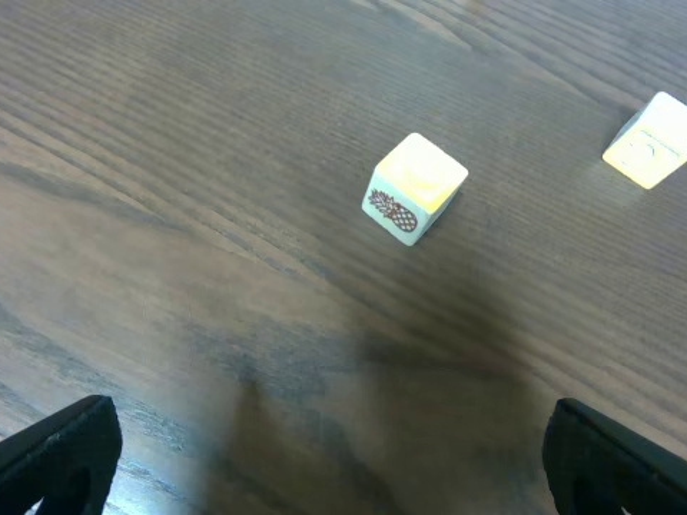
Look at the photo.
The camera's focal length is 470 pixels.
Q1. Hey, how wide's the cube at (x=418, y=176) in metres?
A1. roughly 0.032 metres

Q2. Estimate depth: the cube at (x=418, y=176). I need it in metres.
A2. roughly 0.184 metres

